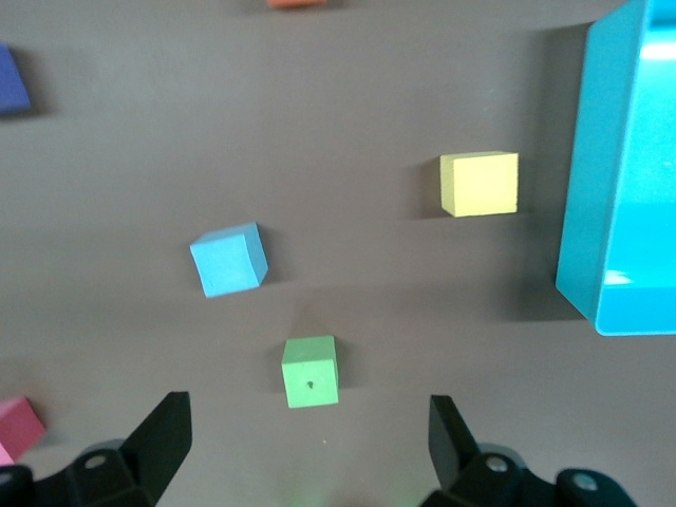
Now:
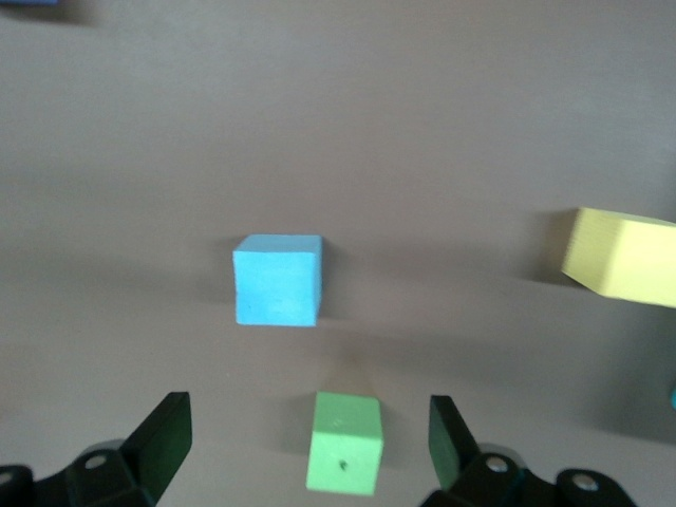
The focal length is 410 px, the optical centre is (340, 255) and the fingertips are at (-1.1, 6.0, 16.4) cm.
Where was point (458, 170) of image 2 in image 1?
[342, 150]
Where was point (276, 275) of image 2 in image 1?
[223, 255]
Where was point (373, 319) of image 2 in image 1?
[311, 274]
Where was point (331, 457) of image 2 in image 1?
[300, 380]
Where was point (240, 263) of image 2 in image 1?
[196, 253]
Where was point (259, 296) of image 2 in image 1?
[215, 274]
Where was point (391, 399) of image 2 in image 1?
[342, 333]
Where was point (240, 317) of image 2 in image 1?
[207, 292]
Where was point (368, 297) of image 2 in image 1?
[302, 259]
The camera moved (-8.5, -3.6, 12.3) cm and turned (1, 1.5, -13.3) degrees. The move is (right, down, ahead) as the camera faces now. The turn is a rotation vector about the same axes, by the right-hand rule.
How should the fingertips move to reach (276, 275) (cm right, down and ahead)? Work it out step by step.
In image 1: (223, 255)
Lens distortion: small
Without the rotation = (223, 255) rotated by (-1, -1.5, 13.3) degrees = (214, 234)
Parallax in x = 214 - 276 = -62 px
Pixels from centre = 214 - 340 = -126 px
Depth = (focal length * move right - pixels from centre * move ahead) / parallax = (410 * (-8.5) - (-126) * 12.3) / (-62) = (-3485 - (-1549.8)) / (-62) = -1935.2 / (-62) = 31.2 cm
Right of the camera = (x - centre x) * depth / focal length = (276 - 340) * 31.2 / 410 = -4.9 cm
Down from the camera = (y - centre y) * depth / focal length = (275 - 255) * 31.2 / 410 = 1.5 cm
From the fingertips = (right, down, depth) - fingertips = (-4.9, 1.5, 31.2) - (-1.1, 6.0, 16.4) = (-3.8, -4.5, 14.8) cm
Between the fingers? no
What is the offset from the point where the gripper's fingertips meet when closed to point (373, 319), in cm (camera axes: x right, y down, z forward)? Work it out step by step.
In image 1: (311, 274)
Lens distortion: small
Without the rotation = (311, 274) rotated by (-1, -1.5, 13.3) degrees = (296, 273)
Parallax in x = 296 - 373 = -77 px
Pixels from centre = 296 - 340 = -44 px
Depth = (focal length * move right - pixels from centre * move ahead) / parallax = (410 * (-8.5) - (-44) * 12.3) / (-77) = (-3485 - (-541.2)) / (-77) = -2943.8 / (-77) = 38.2 cm
Right of the camera = (x - centre x) * depth / focal length = (373 - 340) * 38.2 / 410 = 3.1 cm
Down from the camera = (y - centre y) * depth / focal length = (319 - 255) * 38.2 / 410 = 6.0 cm
From the fingertips = (right, down, depth) - fingertips = (3.1, 6.0, 38.2) - (-1.1, 6.0, 16.4) = (4.2, 0.0, 21.8) cm
Between the fingers? no
